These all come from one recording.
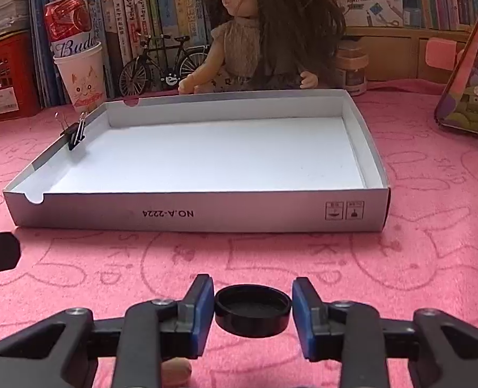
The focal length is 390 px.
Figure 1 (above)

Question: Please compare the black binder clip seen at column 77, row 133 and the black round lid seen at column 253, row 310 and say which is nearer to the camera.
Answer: the black round lid

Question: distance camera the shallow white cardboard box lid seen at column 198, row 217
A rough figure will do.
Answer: 27 cm

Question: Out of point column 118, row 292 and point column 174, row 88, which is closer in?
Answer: point column 118, row 292

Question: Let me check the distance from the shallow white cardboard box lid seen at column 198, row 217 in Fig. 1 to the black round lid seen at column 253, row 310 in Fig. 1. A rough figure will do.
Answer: 14 cm

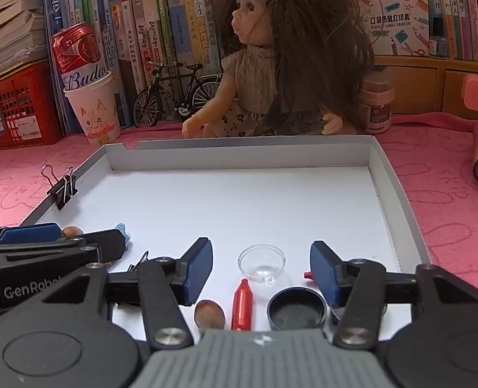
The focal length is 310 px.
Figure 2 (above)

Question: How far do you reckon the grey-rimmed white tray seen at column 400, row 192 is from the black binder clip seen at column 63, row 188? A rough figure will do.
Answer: 30 cm

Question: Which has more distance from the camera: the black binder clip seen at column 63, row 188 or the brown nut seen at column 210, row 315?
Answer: the black binder clip

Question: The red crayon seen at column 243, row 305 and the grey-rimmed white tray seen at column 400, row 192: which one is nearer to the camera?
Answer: the red crayon

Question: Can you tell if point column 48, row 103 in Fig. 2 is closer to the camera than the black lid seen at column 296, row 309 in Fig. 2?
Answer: no

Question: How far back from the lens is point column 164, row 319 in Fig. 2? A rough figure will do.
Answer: 7 cm

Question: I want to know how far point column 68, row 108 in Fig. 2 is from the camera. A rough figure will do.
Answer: 49 cm

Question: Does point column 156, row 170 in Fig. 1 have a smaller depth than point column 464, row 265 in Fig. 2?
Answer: no

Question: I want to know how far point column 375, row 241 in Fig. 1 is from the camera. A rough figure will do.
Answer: 26 cm

